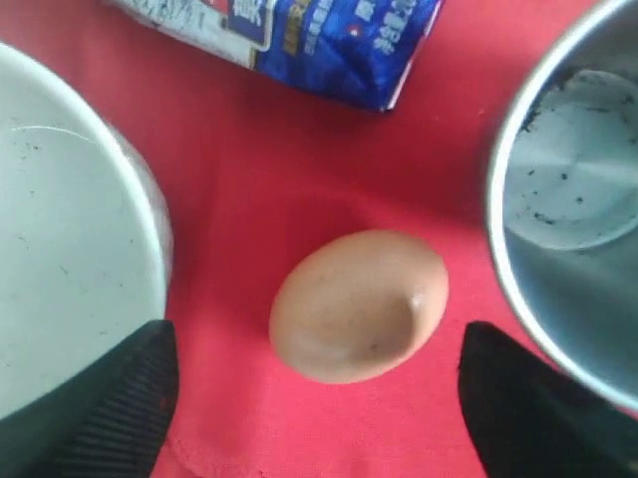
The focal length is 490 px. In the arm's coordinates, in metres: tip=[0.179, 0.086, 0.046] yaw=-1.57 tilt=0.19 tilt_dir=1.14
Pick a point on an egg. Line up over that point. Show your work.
Egg: pixel (359, 304)
Going straight down, the gripper lands at: (333, 321)
Gap right in the picture ≈ 0.007 m
Gap up in the picture ≈ 0.006 m
Picture right, in the arm's axes = (cos(yaw), sin(yaw)) = (cos(-1.57), sin(-1.57)) = (0.001, -1.000)
Picture up, in the arm's axes = (-sin(yaw), cos(yaw)) = (1.000, 0.001)
Move = gap right × picture right + gap up × picture up = 0.007 × (0.001, -1.000) + 0.006 × (1.000, 0.001) = (0.006, -0.007) m
Target = tip + move = (0.179, 0.086) + (0.006, -0.007) = (0.185, 0.079) m
Length of the move = √(0.006² + (-0.007)²) = 0.009 m
Already lined up (within 0.02 m)? 0.009 < 0.02, so yes
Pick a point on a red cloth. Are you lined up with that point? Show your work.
Red cloth: pixel (299, 149)
Going straight down, the gripper lands at: (333, 321)
Gap right in the picture ≈ -0.018 m
Gap up in the picture ≈ 0.043 m
Picture right, in the arm's axes = (cos(yaw), sin(yaw)) = (cos(-1.57), sin(-1.57)) = (0.001, -1.000)
Picture up, in the arm's axes = (-sin(yaw), cos(yaw)) = (1.000, 0.001)
Move = gap right × picture right + gap up × picture up = -0.018 × (0.001, -1.000) + 0.043 × (1.000, 0.001) = (0.043, 0.018) m
Target = tip + move = (0.179, 0.086) + (0.043, 0.018) = (0.222, 0.104) m
Length of the move = √(0.043² + 0.018²) = 0.047 m
Lined up (within 0.02 m)? 0.047 ≥ 0.02, so no
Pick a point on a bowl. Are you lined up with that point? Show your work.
Bowl: pixel (60, 249)
Going straight down, the gripper lands at: (333, 321)
Gap right in the picture ≈ -0.106 m
Gap up in the picture ≈ 0.002 m
Picture right, in the arm's axes = (cos(yaw), sin(yaw)) = (cos(-1.57), sin(-1.57)) = (0.001, -1.000)
Picture up, in the arm's axes = (-sin(yaw), cos(yaw)) = (1.000, 0.001)
Move = gap right × picture right + gap up × picture up = -0.106 × (0.001, -1.000) + 0.002 × (1.000, 0.001) = (0.002, 0.106) m
Target = tip + move = (0.179, 0.086) + (0.002, 0.106) = (0.181, 0.192) m
Length of the move = √(0.002² + 0.106²) = 0.106 m
Lined up (within 0.02 m)? 0.106 ≥ 0.02, so no
